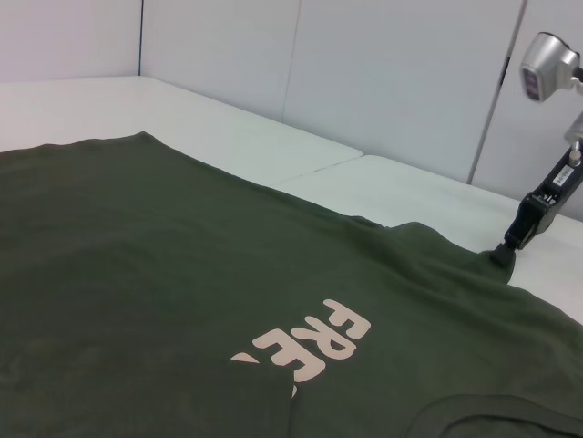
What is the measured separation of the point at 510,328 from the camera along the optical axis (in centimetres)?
48.9

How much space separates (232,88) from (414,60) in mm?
375

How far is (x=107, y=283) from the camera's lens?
18.18 inches

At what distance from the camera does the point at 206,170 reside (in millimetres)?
743

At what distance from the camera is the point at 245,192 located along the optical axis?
69.2 cm

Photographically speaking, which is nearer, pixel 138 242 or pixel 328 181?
pixel 138 242

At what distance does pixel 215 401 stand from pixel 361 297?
0.628ft

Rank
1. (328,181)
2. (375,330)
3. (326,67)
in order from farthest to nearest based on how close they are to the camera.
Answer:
(326,67) > (328,181) > (375,330)

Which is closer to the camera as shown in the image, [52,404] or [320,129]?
[52,404]

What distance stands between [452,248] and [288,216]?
18.7 centimetres

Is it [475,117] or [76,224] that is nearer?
[76,224]

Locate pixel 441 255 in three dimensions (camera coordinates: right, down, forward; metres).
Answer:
(0.166, 0.035, 0.592)

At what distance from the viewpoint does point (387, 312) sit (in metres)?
0.486

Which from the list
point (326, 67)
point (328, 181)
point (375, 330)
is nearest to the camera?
point (375, 330)

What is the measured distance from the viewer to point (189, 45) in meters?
1.118

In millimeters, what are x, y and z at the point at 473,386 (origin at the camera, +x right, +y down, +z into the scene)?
(138, 121, 412)

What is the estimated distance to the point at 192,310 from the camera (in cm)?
44.2

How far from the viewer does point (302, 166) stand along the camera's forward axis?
84.2 cm

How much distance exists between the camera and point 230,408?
0.349 m

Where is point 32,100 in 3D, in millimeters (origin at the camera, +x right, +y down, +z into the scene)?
(-406, -195, 899)

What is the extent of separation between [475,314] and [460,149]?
44.3cm

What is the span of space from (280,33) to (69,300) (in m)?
0.717
